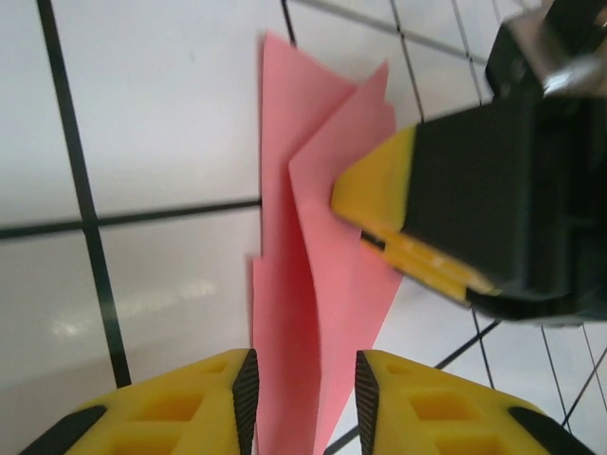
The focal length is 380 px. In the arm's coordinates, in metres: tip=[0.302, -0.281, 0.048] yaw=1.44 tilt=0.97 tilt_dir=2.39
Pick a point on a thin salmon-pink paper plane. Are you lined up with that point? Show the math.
Thin salmon-pink paper plane: pixel (323, 289)
Going straight down, the gripper lands at: (224, 358)
Offset right in the picture ~ 0.042 m
Offset up in the picture ~ 0.026 m
Picture right, in the arm's axes = (cos(yaw), sin(yaw)) = (cos(1.44), sin(1.44)) = (0.130, 0.991)
Picture up, in the arm's axes = (-sin(yaw), cos(yaw)) = (-0.991, 0.130)
Move = offset right * picture right + offset up * picture up = 0.042 * (0.130, 0.991) + 0.026 * (-0.991, 0.130) = (-0.020, 0.045) m
Target = tip + move = (0.302, -0.281) + (-0.020, 0.045) = (0.282, -0.236) m
Distance to move = sqrt((-0.020)**2 + 0.045**2) = 0.049 m
Lined up (within 0.02 m)? 0.049 >= 0.02, so no
